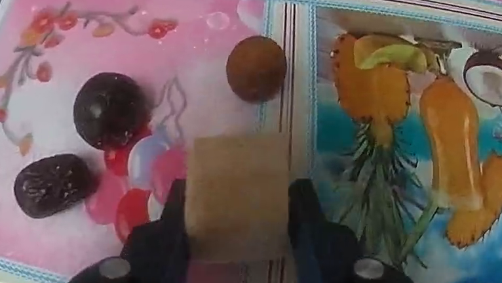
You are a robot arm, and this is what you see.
Across the image, toward the brown round fruit @ <256, 69>, which way does the dark wrinkled date @ <54, 184> need to go? Left or right?
=> right
Judging by the photo, is the dark round fruit @ <110, 109> more to the left or more to the right than the brown round fruit @ <256, 69>?
=> left
Looking from the dark wrinkled date @ <54, 184> in the image, is the dark round fruit @ <110, 109> up or down?
=> up
Fingers open to 2 inches. Is the brown round fruit @ <256, 69> narrow enough for them?
=> yes
Which way does the dark wrinkled date @ <54, 184> have to go in the picture to reach the brown round fruit @ <256, 69>? Up or down?
=> up
